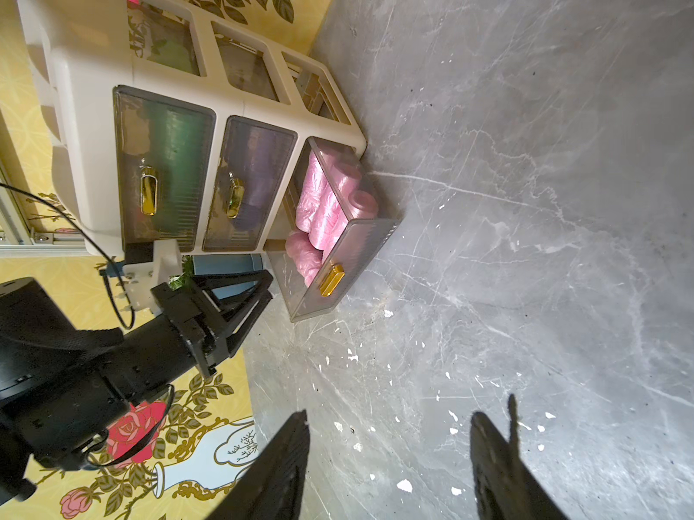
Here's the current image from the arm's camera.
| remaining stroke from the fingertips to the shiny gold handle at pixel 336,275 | 0.221 m |
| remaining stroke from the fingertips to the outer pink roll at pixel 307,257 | 0.267 m |
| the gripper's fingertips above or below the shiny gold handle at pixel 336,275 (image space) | below |
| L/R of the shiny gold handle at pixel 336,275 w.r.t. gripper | left |
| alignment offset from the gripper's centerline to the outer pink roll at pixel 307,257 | left: 0.093 m, down: 0.072 m |
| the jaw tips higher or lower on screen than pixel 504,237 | lower |
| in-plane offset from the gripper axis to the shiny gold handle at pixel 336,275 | left: 0.050 m, down: 0.070 m |
